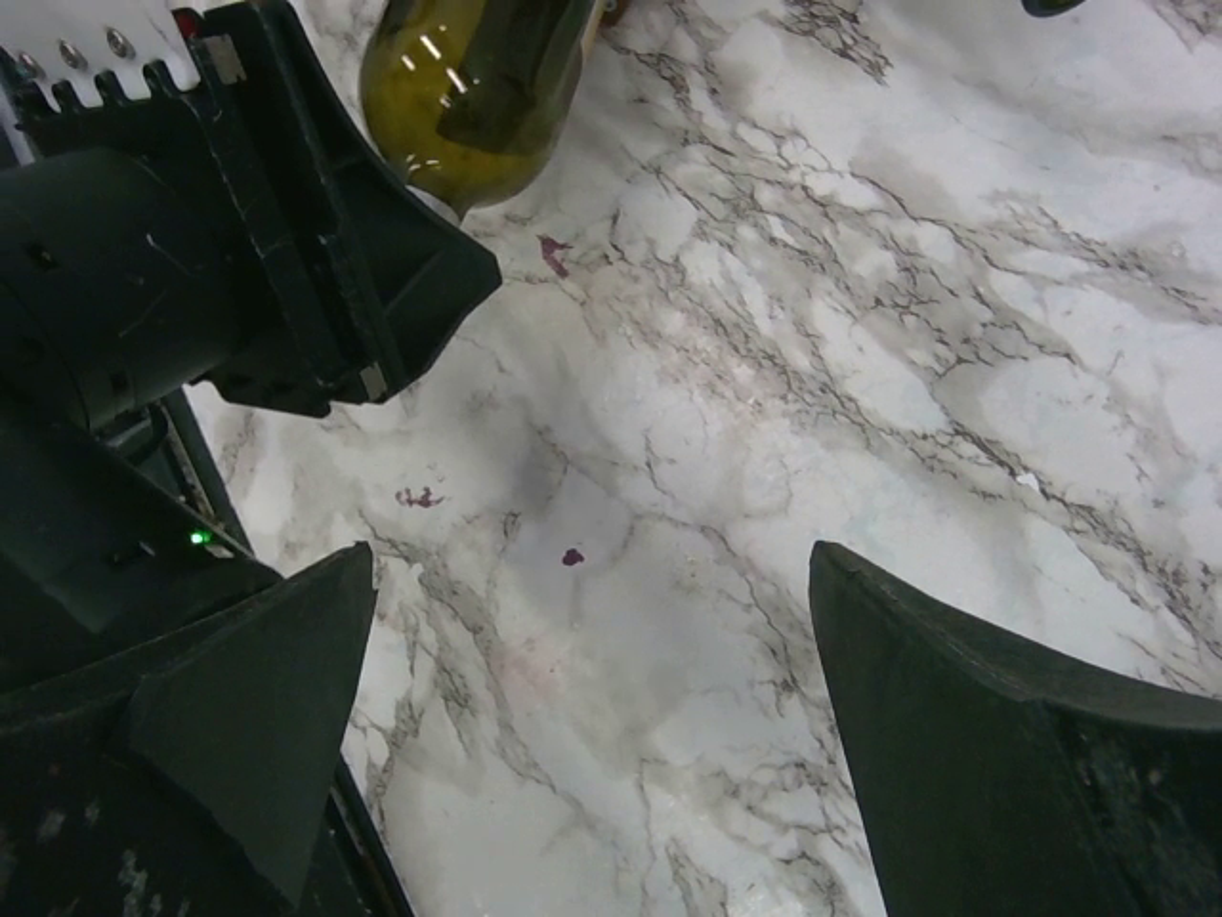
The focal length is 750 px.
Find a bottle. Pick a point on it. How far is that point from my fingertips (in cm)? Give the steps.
Where the fingertips would meet: at (587, 562), depth: about 14.9 cm
Bottle: at (468, 81), depth: about 24.5 cm
Ahead = object depth - fingertip depth = 24.5 - 14.9 = 9.6 cm
Right of the fingertips: about -4.3 cm
Down from the fingertips: about -14.6 cm
Straight-line distance = sqrt(ahead^2 + right^2 + down^2) = sqrt(9.6^2 + (-4.3)^2 + (-14.6)^2) = 18.0 cm
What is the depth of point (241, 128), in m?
0.164
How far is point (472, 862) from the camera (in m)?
0.316
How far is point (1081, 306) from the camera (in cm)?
29.8
